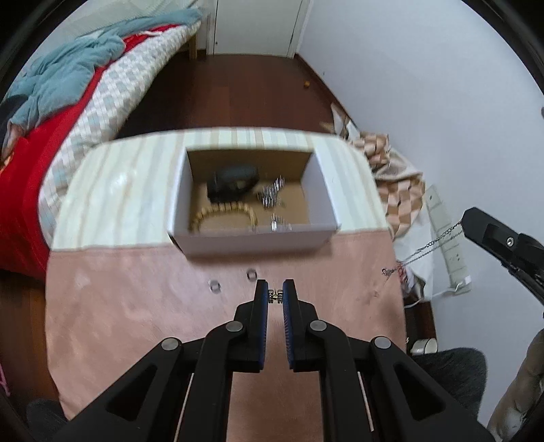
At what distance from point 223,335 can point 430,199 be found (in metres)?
0.872

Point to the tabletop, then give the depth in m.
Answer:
[136, 323], 0.190 m

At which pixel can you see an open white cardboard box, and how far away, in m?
(258, 243), 0.227 m

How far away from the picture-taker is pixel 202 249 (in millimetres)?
224

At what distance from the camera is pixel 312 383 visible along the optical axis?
0.198 meters

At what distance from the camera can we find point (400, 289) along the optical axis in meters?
0.272

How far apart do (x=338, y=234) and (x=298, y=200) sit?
0.076m

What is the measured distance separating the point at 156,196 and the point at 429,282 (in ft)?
2.611

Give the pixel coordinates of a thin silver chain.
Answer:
[428, 250]

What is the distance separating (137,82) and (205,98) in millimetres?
738

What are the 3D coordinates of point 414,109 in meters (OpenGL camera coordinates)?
(0.595, 0.514, -0.622)

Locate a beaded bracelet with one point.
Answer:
(224, 210)

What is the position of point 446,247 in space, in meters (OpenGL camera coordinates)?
(0.648, -0.062, -0.583)

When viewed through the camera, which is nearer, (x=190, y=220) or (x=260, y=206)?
(x=190, y=220)

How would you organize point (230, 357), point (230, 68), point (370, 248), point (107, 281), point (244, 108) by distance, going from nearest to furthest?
point (230, 357) < point (107, 281) < point (370, 248) < point (244, 108) < point (230, 68)

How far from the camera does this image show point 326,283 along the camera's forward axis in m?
0.256

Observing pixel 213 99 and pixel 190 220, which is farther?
pixel 213 99

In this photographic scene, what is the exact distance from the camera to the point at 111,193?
250mm

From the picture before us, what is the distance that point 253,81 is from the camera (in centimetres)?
124.5

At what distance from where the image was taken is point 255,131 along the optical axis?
353 mm

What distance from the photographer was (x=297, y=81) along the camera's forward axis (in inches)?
53.68
